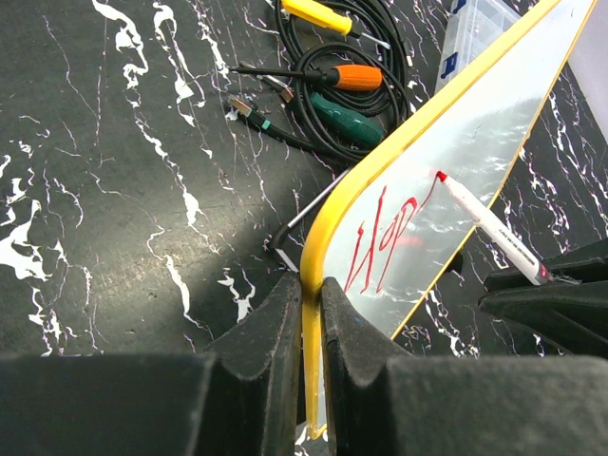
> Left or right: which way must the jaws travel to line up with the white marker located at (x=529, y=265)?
Right
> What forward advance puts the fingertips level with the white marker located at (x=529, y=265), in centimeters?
~4.0 centimeters
